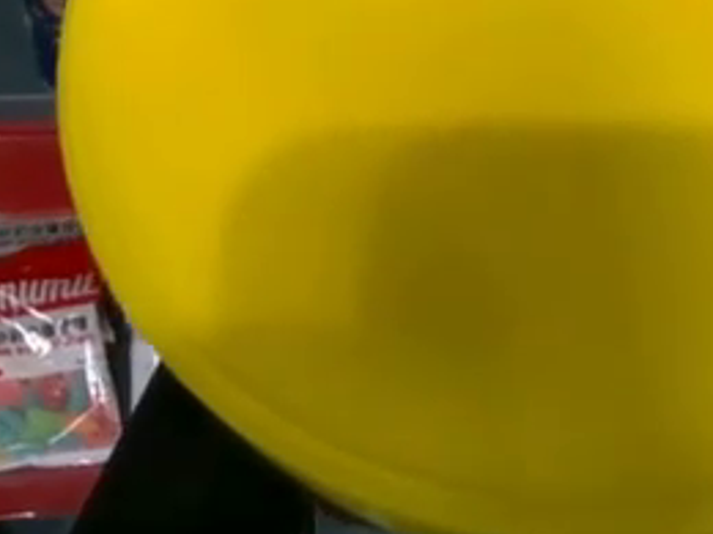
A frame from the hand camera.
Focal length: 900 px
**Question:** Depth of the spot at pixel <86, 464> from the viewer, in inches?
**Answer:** Approximately 27.9 inches.

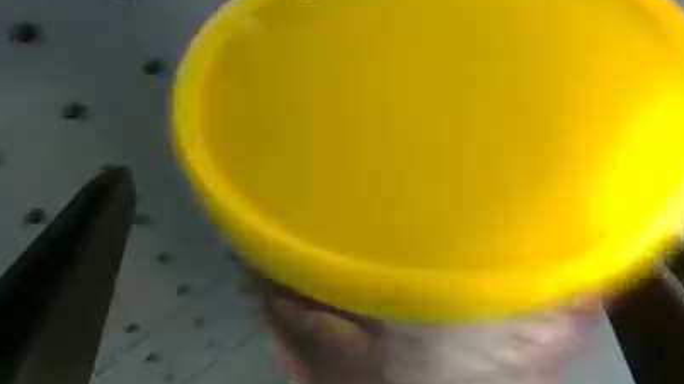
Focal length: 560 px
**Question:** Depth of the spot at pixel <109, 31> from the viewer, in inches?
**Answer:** Approximately 6.2 inches.

